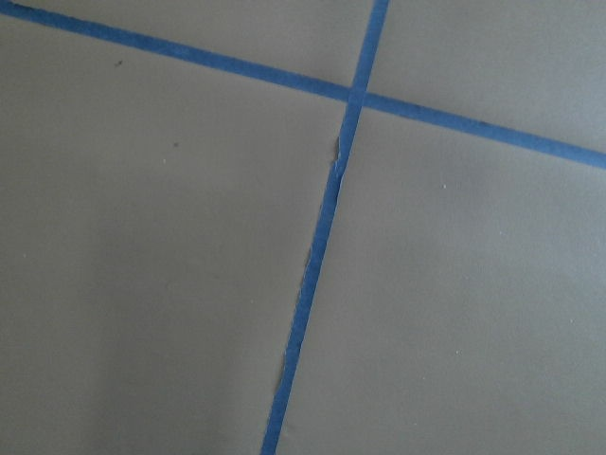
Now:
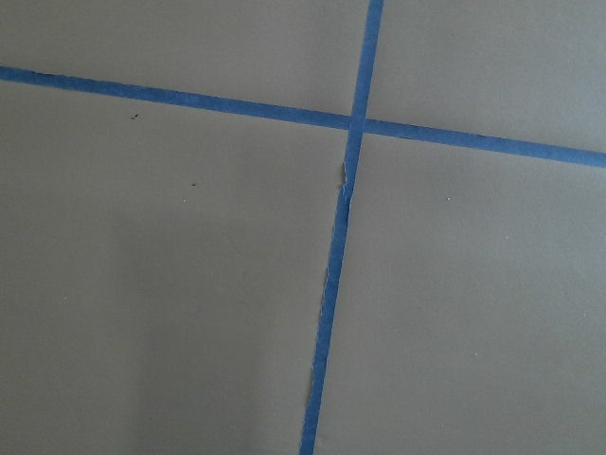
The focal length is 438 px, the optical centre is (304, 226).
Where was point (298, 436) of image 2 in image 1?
[263, 423]
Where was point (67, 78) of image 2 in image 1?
[47, 13]
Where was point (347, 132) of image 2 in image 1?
[345, 104]
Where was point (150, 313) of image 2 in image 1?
[114, 278]
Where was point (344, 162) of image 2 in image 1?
[339, 136]
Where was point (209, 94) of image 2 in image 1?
[201, 48]
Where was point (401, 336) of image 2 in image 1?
[382, 327]
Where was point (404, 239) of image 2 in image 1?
[395, 224]
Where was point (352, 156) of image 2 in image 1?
[348, 131]
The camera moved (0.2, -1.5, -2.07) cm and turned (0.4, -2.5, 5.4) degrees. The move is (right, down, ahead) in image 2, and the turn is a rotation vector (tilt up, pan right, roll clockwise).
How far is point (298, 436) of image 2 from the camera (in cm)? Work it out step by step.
Match in image 1: (263, 423)
Lens distortion: small
Corrected for the turn = (263, 423) rotated by (-0.4, 2.5, -5.4) degrees = (301, 428)
Parallax in y = 428 − 436 = -8 px, too small to triangulate
Depth by eye ≈ 31.8 cm
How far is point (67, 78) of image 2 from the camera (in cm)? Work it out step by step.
Match in image 1: (47, 13)
Lens distortion: small
Corrected for the turn = (47, 13) rotated by (-0.4, 2.5, -5.4) degrees = (55, 46)
Parallax in y = 46 − 78 = -32 px
Pixels from centre = 46 − 226 = -180 px
Depth = (focal length × move down − pixels from centre × move ahead) ÷ parallax = (438 × (-1.5) − (-180) × (-2.07)) ÷ (-32) = (-657 − 372.6) ÷ (-32) = -1029.6 ÷ (-32) = 32.2 cm
